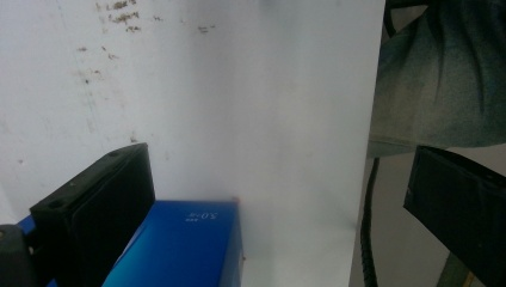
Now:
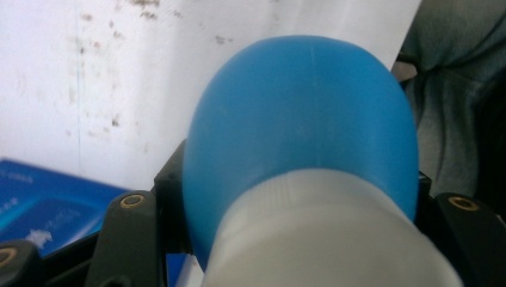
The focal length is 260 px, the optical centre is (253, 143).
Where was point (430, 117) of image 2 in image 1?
[455, 46]
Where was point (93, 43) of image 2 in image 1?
[94, 71]
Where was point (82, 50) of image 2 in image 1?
[87, 81]
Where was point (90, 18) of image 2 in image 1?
[84, 49]
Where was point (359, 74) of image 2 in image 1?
out of view
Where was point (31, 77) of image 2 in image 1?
[54, 119]
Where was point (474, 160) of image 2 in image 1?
out of view
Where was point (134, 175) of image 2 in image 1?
[164, 185]
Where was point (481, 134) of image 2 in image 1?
out of view
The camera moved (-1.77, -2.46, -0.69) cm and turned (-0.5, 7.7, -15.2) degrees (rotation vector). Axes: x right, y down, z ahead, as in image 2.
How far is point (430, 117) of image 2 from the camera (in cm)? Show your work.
In image 1: (455, 46)
Lens distortion: small
With the camera's turn undone = (455, 46) rotated by (0.5, -7.7, 15.2) degrees = (421, 100)
Parallax in y = 100 - 117 = -17 px
Pixels from centre = 100 - 143 = -43 px
Depth = (focal length * move down - pixels from centre * move ahead) / parallax = (260 * (-2.46) - (-43) * (-0.69)) / (-17) = (-639.6 - 29.67) / (-17) = -669.27 / (-17) = 39.4 cm
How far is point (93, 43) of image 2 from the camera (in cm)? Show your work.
In image 1: (94, 71)
Lens distortion: small
With the camera's turn undone = (94, 71) rotated by (0.5, -7.7, 15.2) degrees = (70, 14)
Parallax in y = 14 - 43 = -29 px
Pixels from centre = 14 - 143 = -129 px
Depth = (focal length * move down - pixels from centre * move ahead) / parallax = (260 * (-2.46) - (-129) * (-0.69)) / (-29) = (-639.6 - 89.01) / (-29) = -728.61 / (-29) = 25.1 cm
